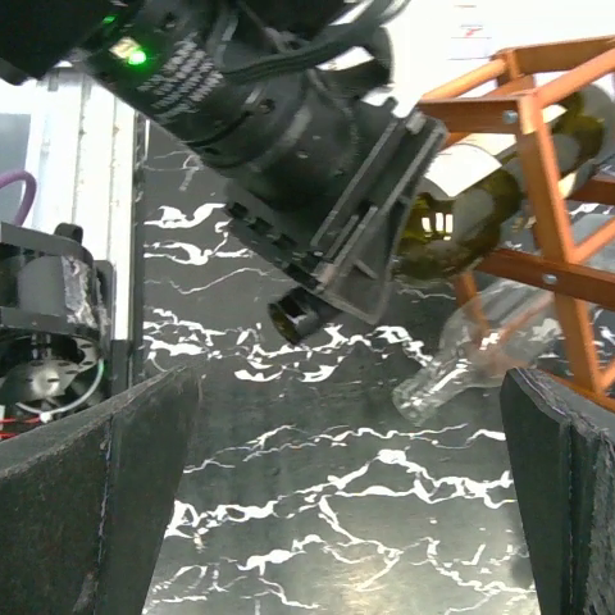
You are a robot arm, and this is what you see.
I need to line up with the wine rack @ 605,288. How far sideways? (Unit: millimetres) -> right by 137 millimetres
